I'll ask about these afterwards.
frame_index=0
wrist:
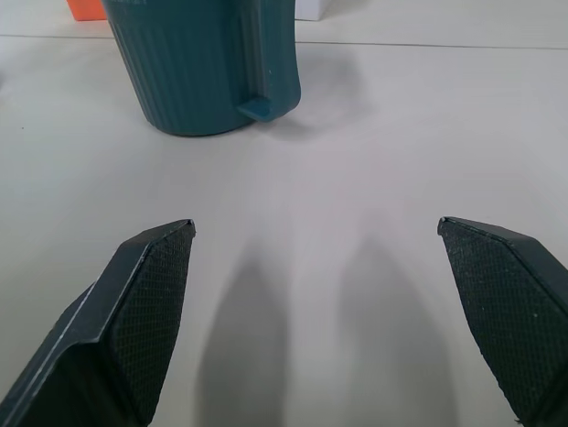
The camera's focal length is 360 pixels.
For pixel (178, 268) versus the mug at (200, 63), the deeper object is the mug at (200, 63).
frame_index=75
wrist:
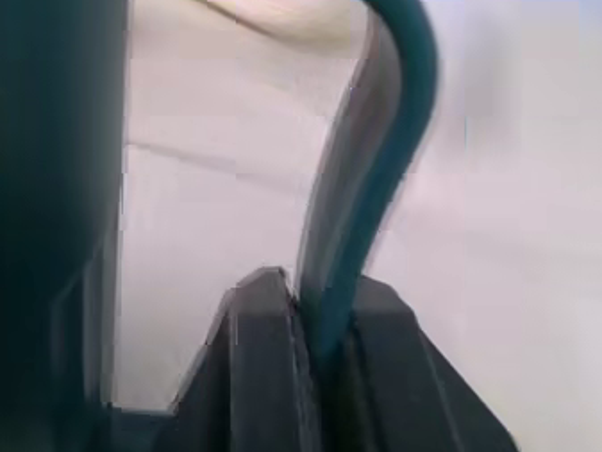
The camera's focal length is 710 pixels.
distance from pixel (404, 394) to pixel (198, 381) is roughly 2.0 centimeters
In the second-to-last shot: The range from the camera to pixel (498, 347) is 7.4 centimeters.
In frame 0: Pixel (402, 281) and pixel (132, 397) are 9.2 centimeters apart.
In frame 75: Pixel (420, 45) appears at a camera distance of 6.3 centimeters.
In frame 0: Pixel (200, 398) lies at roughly 10.1 centimeters from the camera.
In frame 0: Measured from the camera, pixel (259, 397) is 10.1 centimeters away.
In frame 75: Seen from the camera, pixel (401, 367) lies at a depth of 6.8 centimeters.
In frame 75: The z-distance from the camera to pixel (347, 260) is 7.2 centimeters.
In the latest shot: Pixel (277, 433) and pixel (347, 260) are 2.0 centimeters apart.
